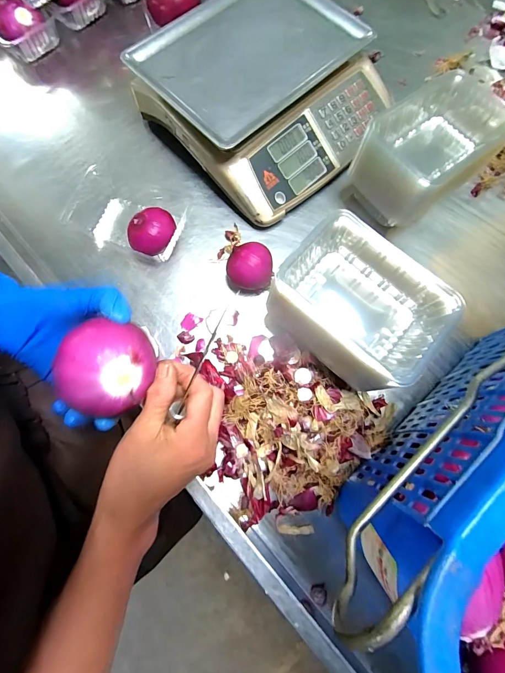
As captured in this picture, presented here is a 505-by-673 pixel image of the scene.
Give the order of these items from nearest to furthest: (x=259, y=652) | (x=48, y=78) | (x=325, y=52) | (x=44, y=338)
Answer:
(x=44, y=338)
(x=325, y=52)
(x=48, y=78)
(x=259, y=652)

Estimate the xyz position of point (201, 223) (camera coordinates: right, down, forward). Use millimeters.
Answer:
(-86, -191, 527)

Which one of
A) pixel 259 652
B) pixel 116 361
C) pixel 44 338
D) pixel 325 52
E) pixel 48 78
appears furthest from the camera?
pixel 259 652

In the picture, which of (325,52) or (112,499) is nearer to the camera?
(112,499)

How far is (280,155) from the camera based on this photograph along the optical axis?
1.626 feet

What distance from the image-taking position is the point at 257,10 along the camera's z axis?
0.504 meters

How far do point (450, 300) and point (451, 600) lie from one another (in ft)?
0.884

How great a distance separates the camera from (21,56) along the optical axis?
22.35 inches

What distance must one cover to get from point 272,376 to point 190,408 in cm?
20.0

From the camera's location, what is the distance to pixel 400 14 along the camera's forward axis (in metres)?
0.654

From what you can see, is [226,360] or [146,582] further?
[146,582]

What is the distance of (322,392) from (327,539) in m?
0.189

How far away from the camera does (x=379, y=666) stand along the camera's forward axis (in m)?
0.423

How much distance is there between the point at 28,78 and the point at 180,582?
142.8 cm

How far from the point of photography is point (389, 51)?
61.2 cm

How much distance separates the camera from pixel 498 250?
553 mm

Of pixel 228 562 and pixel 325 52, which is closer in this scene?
pixel 325 52

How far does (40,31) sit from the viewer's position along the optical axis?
0.540 m

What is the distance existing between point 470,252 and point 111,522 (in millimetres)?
624

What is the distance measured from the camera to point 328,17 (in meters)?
0.506

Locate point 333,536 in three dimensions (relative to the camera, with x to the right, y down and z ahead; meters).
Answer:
(0.103, 0.256, 0.454)

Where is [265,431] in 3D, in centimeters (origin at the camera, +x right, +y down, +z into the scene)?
(1.6, 12.1, 44.1)

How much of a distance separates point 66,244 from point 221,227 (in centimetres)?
26.0
